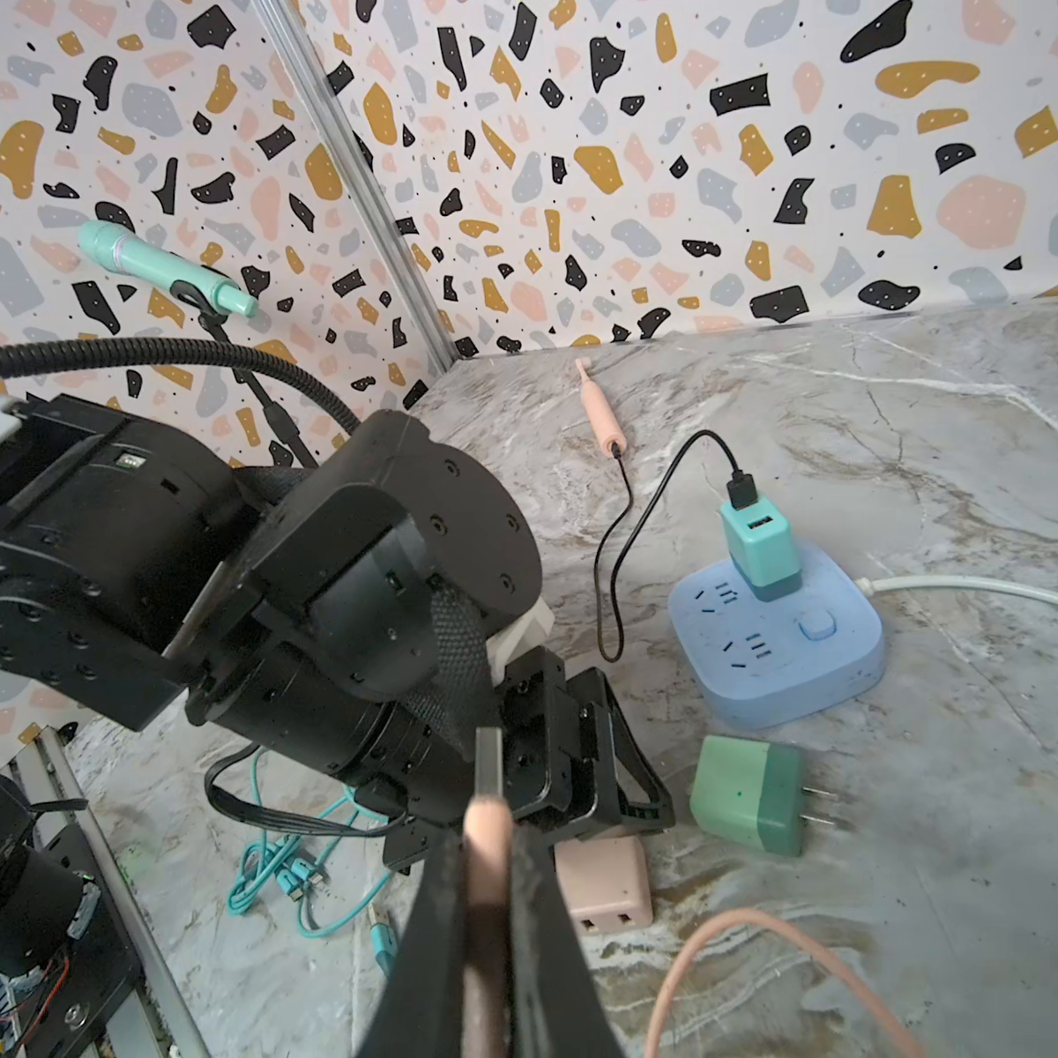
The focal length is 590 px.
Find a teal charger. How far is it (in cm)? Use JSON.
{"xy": [760, 540], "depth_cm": 31.6}
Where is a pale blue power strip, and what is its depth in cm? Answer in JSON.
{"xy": [778, 640], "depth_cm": 32.0}
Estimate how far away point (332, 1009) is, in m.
0.31
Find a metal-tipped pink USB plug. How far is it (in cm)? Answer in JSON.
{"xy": [485, 759], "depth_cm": 10.8}
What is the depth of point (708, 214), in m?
0.62
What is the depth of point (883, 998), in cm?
22.7
